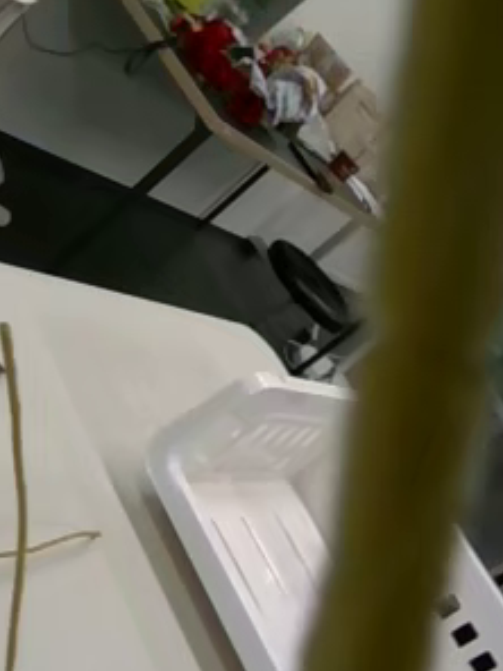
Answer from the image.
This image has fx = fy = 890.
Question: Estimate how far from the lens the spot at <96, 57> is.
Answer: I'd estimate 264 centimetres.

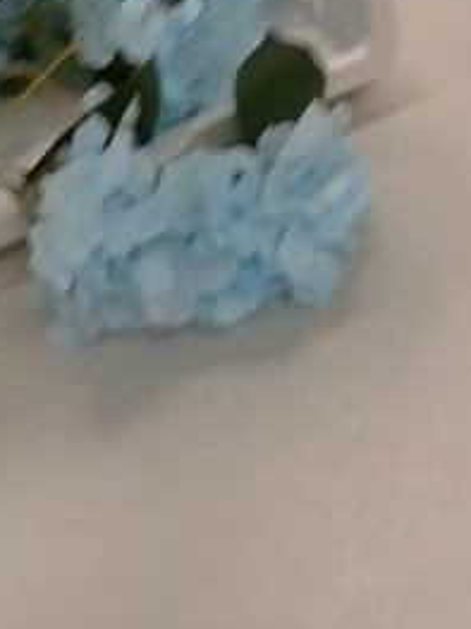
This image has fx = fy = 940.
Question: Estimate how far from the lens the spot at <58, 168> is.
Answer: I'd estimate 50 centimetres.

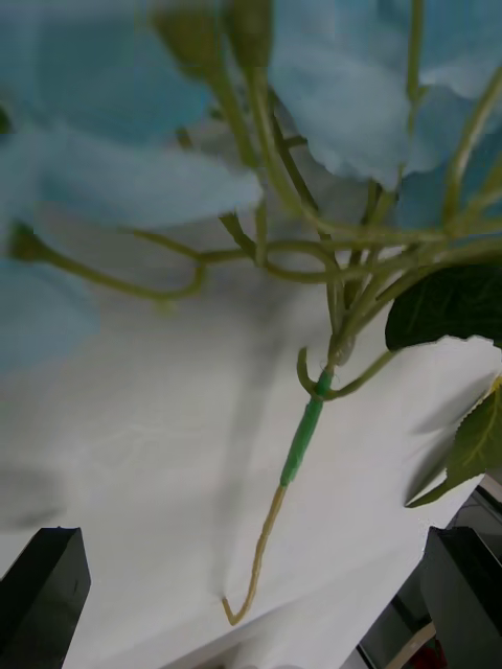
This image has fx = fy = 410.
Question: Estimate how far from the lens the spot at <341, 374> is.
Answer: I'd estimate 14 centimetres.

